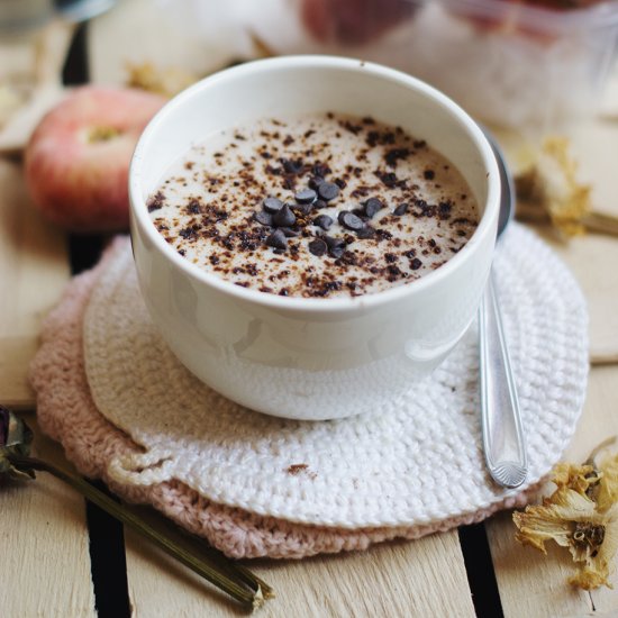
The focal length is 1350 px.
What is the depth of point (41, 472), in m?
0.427
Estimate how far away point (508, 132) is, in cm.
58.0
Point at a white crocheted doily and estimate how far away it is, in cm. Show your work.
Location: (351, 450)
Opposite edges: (105, 416), (583, 396)
Apparent size = √((583 − 105)² + (416 − 396)²) = 478 px
Physical size ≈ 14.8 cm
Depth = focal length × physical size / apparent size = 1350 × 14.8 / 478 = 41.8 cm
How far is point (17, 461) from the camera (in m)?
0.415
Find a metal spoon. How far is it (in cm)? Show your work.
Location: (499, 369)
Opposite edges: (485, 133), (502, 483)
Apparent size = √((502 − 485)² + (483 − 133)²) = 350 px
Physical size ≈ 10.9 cm
Depth = focal length × physical size / apparent size = 1350 × 10.9 / 350 = 42.0 cm
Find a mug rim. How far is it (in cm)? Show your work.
Location: (314, 303)
Opposite edges: (128, 182), (499, 192)
Apparent size = √((499 − 128)² + (192 − 182)²) = 371 px
Physical size ≈ 10.7 cm
Depth = focal length × physical size / apparent size = 1350 × 10.7 / 371 = 38.9 cm
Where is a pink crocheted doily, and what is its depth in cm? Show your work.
Location: (174, 496)
Opposite edges: (30, 370), (453, 527)
Apparent size = √((453 − 30)² + (527 − 370)²) = 451 px
Physical size ≈ 13.8 cm
Depth = focal length × physical size / apparent size = 1350 × 13.8 / 451 = 41.3 cm
